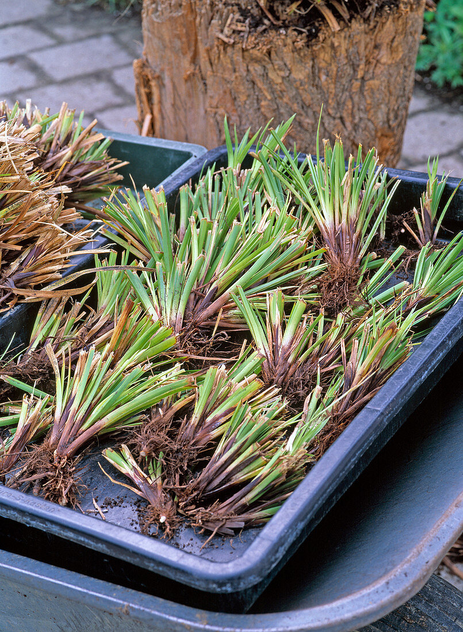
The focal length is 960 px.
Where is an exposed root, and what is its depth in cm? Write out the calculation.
Location: (52, 476)
Edge pixels: (26, 457), (79, 496)
Size in pixels = sqrt((79 - 26)^2 + (496 - 457)^2) = 66 px
Physical size ≈ 5.4 cm
Depth = focal length * physical size / size in pixels = 960 * 5.4 / 66 = 78.5 cm
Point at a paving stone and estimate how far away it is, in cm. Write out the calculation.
Location: (77, 95)
Edge pixels: (19, 96), (124, 94)
Size in pixels = sqrt((124 - 19)^2 + (96 - 94)^2) = 105 px
Physical size ≈ 20.0 cm
Depth = focal length * physical size / size in pixels = 960 * 20.0 / 105 = 182.9 cm
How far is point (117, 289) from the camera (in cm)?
89.6
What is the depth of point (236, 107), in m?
1.12
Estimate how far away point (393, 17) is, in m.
1.06
